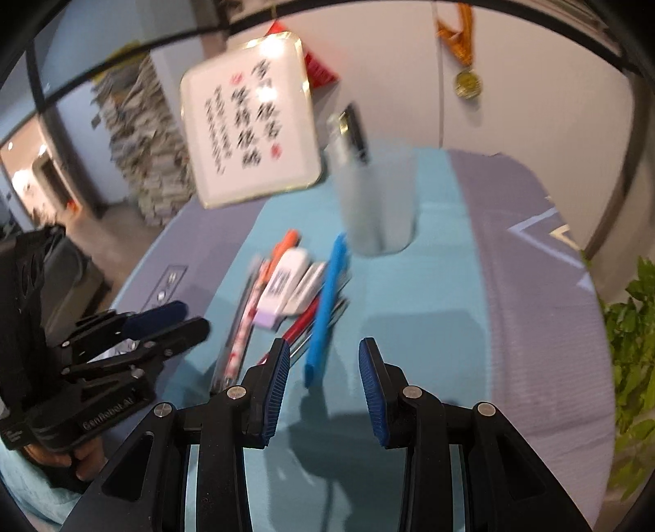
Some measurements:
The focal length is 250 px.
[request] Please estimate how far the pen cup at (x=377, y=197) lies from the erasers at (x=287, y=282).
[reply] Between the pen cup at (x=377, y=197) and the erasers at (x=287, y=282), the distance is 10.0 cm.
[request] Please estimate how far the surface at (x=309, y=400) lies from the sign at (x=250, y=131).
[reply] Between the surface at (x=309, y=400) and the sign at (x=250, y=131), the distance is 32.9 cm.
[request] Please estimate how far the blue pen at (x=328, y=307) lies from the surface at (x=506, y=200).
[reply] Between the blue pen at (x=328, y=307) and the surface at (x=506, y=200), the distance is 27.0 cm.
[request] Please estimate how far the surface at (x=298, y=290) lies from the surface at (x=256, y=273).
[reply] Between the surface at (x=298, y=290) and the surface at (x=256, y=273), the distance is 6.0 cm.
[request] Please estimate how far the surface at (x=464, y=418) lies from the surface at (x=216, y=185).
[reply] Between the surface at (x=464, y=418) and the surface at (x=216, y=185), the distance is 38.2 cm.
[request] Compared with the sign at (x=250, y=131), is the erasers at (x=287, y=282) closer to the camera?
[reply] yes
